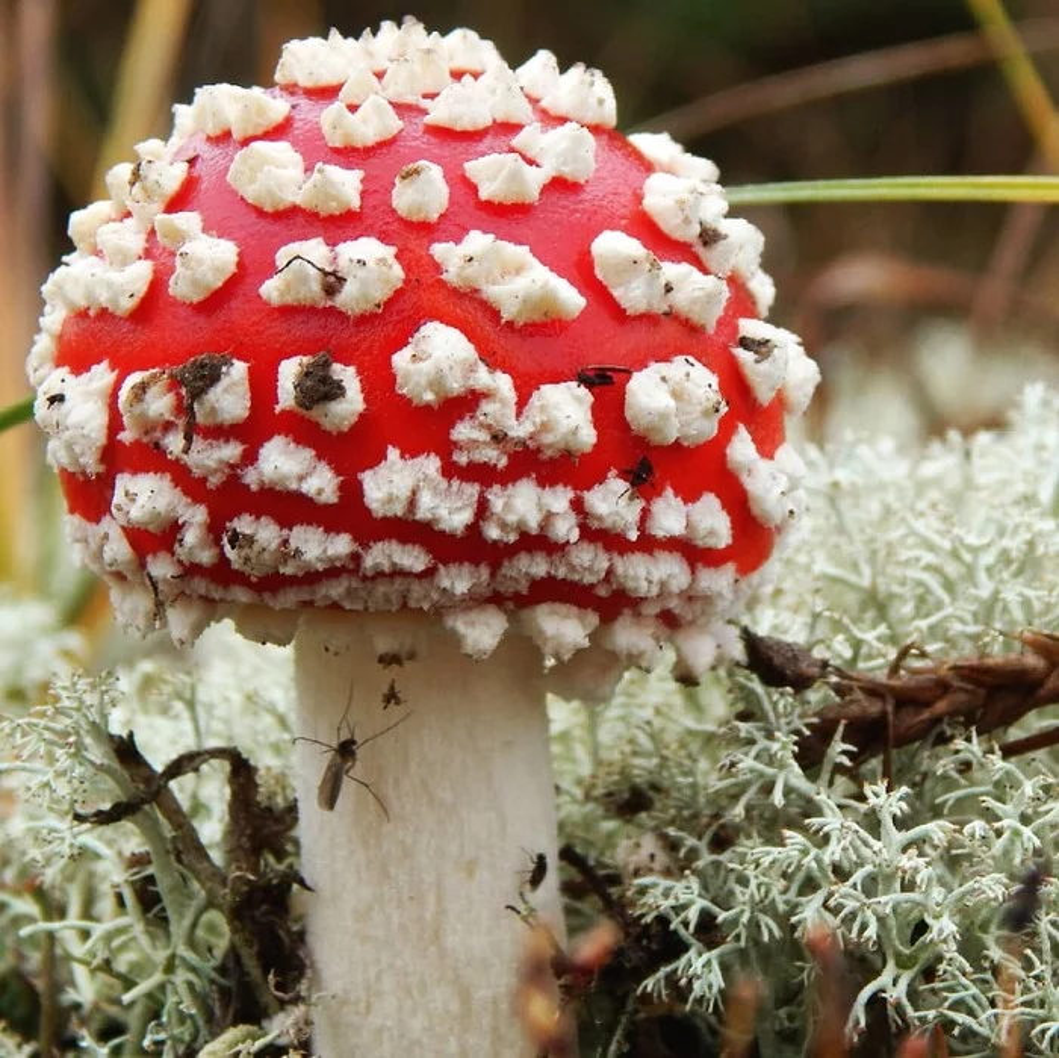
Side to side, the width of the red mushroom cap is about 53 millimeters.
